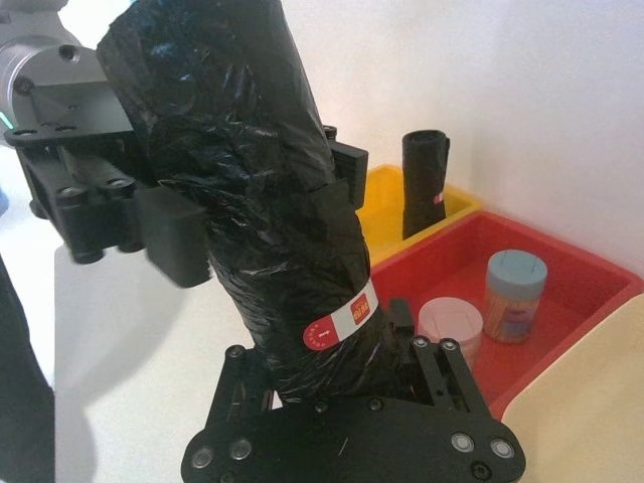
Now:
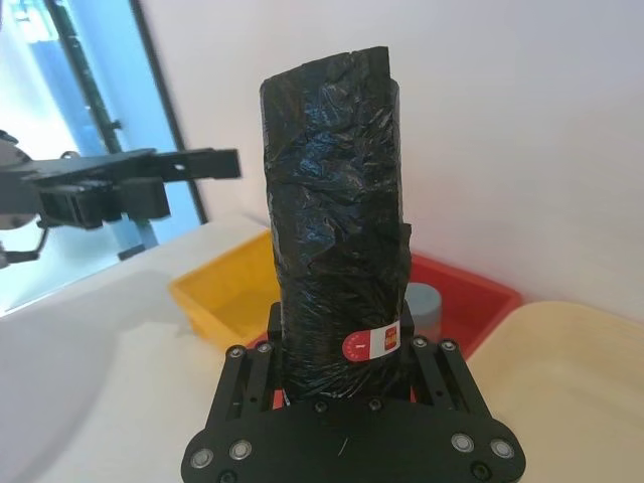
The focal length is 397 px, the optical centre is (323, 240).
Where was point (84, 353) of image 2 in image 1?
[163, 276]
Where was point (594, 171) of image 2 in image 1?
out of view
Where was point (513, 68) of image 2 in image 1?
out of view
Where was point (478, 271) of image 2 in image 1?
[588, 247]
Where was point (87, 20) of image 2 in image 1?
out of view
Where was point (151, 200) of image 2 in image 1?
moved
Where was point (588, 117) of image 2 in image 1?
out of view
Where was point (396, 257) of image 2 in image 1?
on the gripper
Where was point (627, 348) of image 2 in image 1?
out of view
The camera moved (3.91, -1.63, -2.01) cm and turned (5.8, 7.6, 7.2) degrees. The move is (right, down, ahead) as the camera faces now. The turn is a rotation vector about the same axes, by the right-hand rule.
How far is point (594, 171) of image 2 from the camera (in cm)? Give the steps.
Match in image 1: out of view, so can't triangulate
Depth by eye ≈ 31.7 cm
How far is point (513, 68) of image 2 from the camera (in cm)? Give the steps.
Match in image 1: out of view, so can't triangulate
Depth by eye ≈ 32.9 cm
